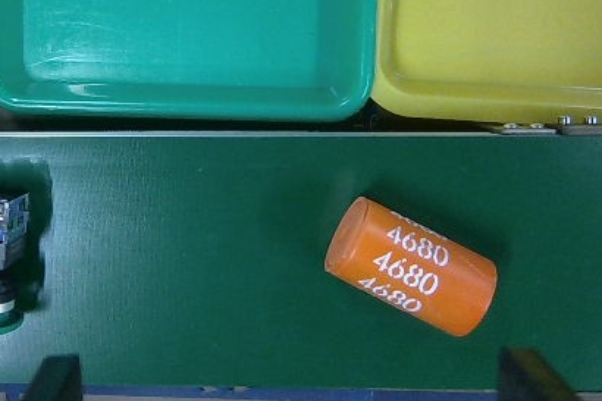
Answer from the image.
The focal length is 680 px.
Robot, how far forward along the gripper's axis is the orange cylinder at 413,268 from your fingertips? Measure in cm. Leave out the unit.
20.1
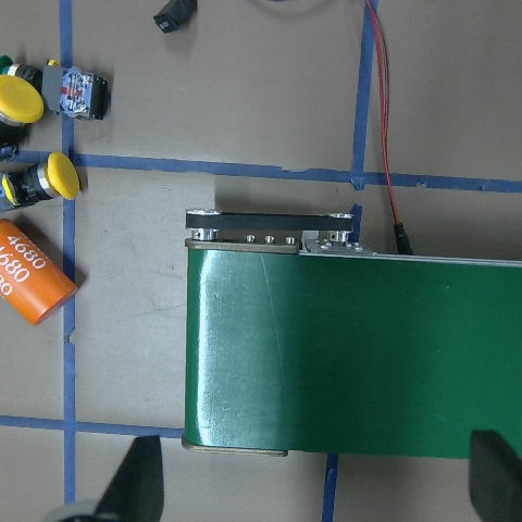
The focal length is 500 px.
Robot, how far forward along the gripper's axis is the yellow button at 14,97 from your fingertips? Measure in cm. Leave out the unit.
21.8
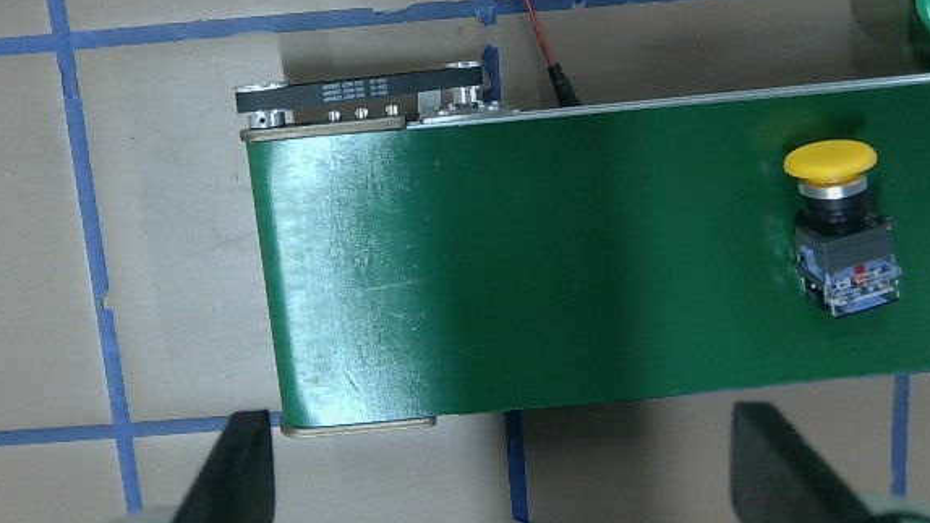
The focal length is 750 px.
Robot, how far forward along the gripper's axis is the yellow button at 830,162 from your fingertips? Measure in cm. Leave out the unit.
19.5
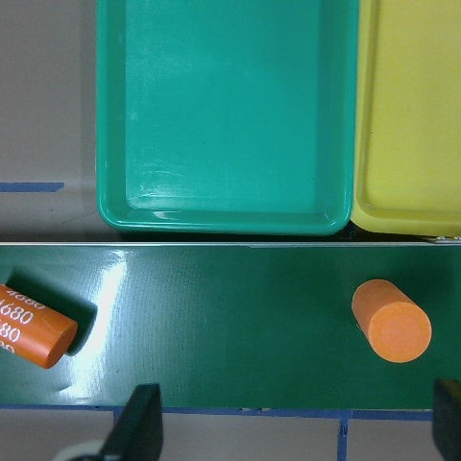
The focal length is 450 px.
Robot, how far forward along the gripper's axis is the orange cylinder at 2,316 from your fingertips? Measure in cm. Leave out the unit.
21.8
